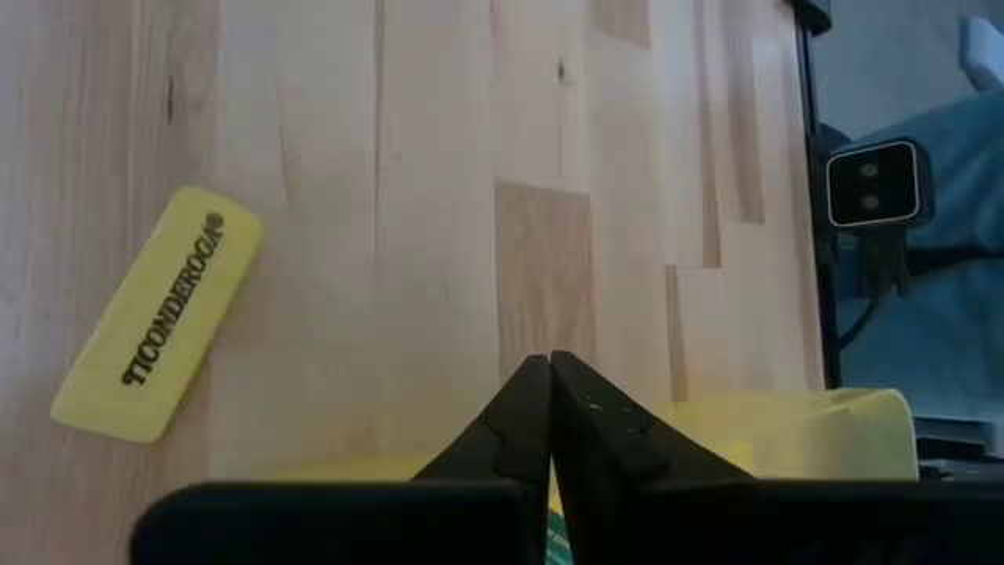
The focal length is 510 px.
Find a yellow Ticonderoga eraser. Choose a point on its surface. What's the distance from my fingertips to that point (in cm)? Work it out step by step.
Where the fingertips would meet: at (552, 376), depth: about 11.0 cm
Yellow Ticonderoga eraser: at (134, 369), depth: about 11.1 cm
Ahead = object depth - fingertip depth = 11.1 - 11.0 = 0.1 cm
Right of the fingertips: about -9.2 cm
Down from the fingertips: about -0.1 cm
Total distance = sqrt(ahead^2 + right^2 + down^2) = sqrt(0.1^2 + (-9.2)^2 + (-0.1)^2) = 9.2 cm
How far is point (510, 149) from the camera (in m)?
0.179
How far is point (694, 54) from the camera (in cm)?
24.1
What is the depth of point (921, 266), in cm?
27.8
